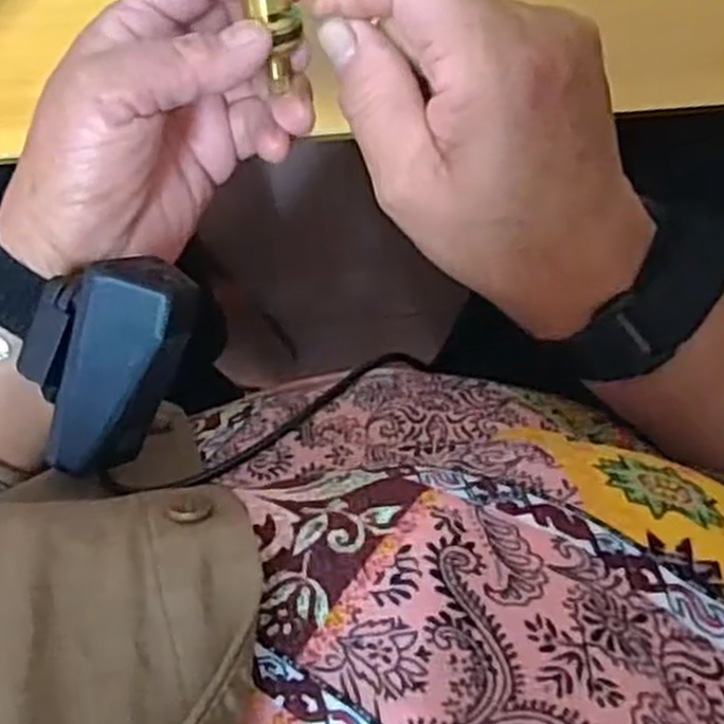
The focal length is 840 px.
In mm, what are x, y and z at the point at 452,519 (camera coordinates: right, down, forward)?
(21, 39, 221)

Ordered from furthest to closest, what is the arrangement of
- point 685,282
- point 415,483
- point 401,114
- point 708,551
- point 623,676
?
point 685,282 → point 401,114 → point 415,483 → point 708,551 → point 623,676

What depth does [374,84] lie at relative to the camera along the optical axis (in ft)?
0.85

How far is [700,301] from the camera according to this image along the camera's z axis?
28.8cm

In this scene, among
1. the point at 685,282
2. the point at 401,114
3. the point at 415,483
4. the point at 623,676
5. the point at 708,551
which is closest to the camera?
the point at 623,676

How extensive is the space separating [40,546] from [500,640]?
114 mm

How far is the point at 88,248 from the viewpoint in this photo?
10.23 inches

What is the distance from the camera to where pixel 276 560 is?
213 millimetres

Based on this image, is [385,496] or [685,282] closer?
[385,496]

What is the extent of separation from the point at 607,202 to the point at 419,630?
139 millimetres

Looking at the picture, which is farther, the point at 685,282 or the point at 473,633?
the point at 685,282

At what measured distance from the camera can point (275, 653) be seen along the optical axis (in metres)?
0.20

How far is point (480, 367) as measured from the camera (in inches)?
20.78

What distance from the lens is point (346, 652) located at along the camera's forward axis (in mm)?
196

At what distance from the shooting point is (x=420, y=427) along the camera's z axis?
303 millimetres

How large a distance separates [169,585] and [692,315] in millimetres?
183

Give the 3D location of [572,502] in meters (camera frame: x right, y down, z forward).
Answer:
(0.049, 0.033, 0.223)

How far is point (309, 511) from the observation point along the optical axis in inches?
8.94

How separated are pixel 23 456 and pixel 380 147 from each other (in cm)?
15.7

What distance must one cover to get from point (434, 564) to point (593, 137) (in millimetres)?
134

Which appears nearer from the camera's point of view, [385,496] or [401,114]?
[385,496]

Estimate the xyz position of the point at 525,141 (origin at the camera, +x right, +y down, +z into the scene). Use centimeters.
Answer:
(4.3, -6.1, 24.0)

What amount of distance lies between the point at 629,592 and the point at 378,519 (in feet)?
0.19
